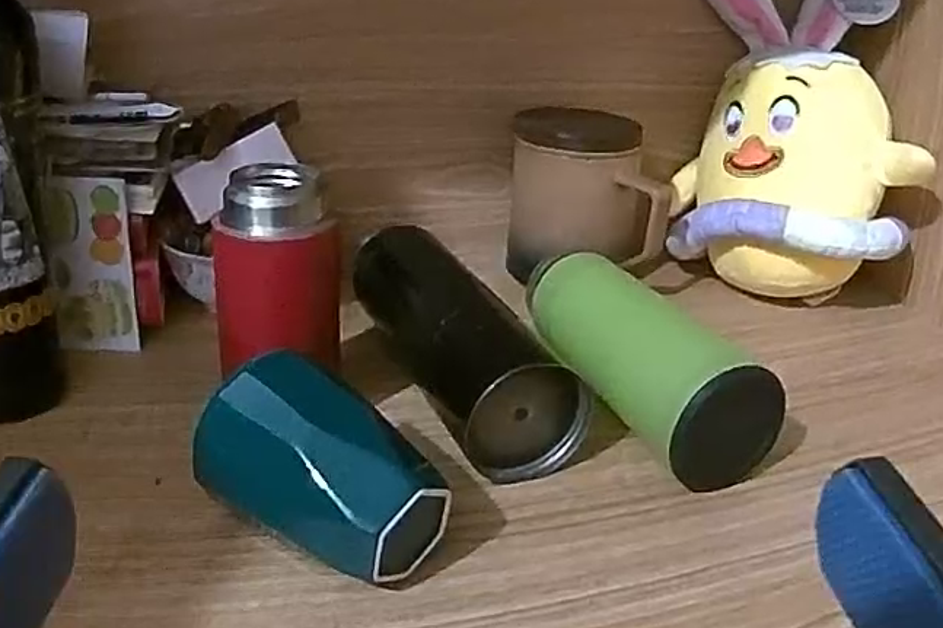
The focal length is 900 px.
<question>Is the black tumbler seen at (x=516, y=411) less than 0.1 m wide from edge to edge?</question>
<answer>yes</answer>
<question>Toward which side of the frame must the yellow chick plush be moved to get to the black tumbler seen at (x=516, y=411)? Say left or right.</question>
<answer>left</answer>
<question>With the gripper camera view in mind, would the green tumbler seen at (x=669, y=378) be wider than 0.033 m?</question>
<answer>yes</answer>
